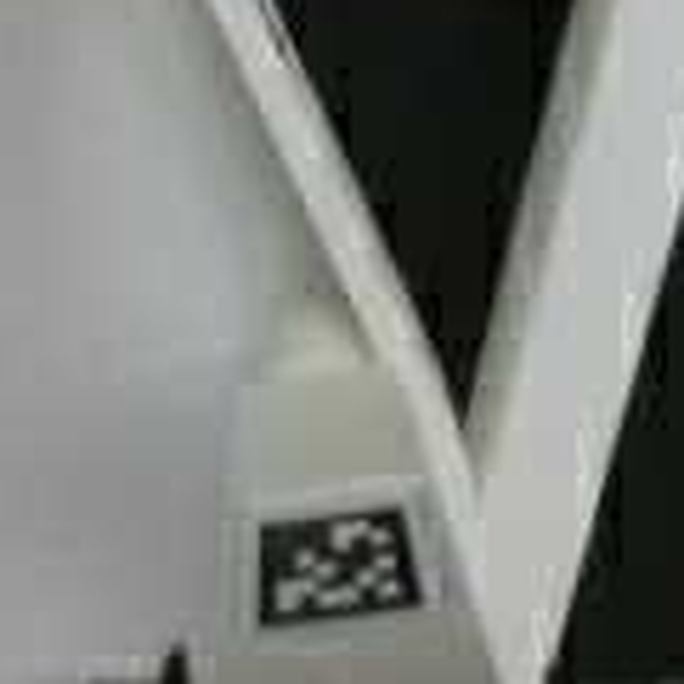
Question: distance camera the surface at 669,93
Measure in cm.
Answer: 16.4 centimeters

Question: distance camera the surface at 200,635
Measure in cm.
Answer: 15.5 centimeters

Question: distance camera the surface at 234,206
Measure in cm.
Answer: 18.4 centimeters

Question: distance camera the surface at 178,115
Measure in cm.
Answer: 19.0 centimeters

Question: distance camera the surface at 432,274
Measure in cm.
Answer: 19.7 centimeters

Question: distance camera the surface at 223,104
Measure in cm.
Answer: 18.9 centimeters

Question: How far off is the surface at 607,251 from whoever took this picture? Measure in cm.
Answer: 16.9 centimeters

